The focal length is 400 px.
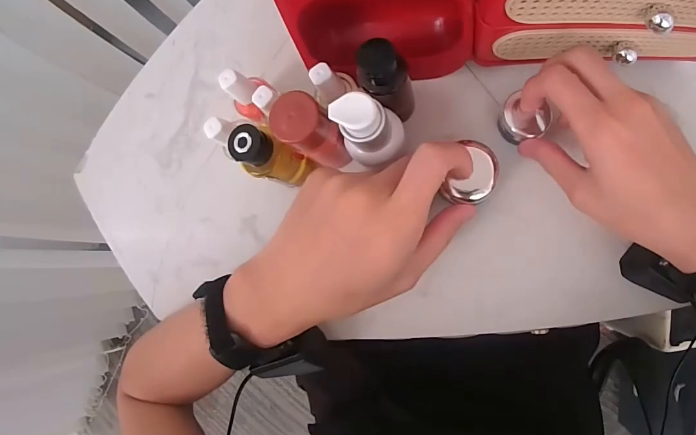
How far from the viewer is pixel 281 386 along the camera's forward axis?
3.723 ft

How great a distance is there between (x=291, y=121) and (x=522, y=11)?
0.15m

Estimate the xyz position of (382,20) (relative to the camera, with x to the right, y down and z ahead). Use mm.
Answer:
(21, -150, 278)

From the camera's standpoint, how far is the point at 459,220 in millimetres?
250

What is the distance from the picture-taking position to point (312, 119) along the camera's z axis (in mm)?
215

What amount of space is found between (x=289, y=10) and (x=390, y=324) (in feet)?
0.77

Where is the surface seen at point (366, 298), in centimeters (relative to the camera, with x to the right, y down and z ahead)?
(1.0, 4.8, 23.2)

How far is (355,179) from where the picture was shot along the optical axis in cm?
22.3

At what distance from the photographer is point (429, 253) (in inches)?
9.57

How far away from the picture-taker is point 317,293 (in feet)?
0.75

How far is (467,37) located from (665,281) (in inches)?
9.10

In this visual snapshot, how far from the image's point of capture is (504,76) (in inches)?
10.86

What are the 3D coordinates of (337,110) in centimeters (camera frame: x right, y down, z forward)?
(-0.6, -5.5, 20.0)

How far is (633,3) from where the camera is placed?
15.9cm

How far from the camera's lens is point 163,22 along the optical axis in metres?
0.61
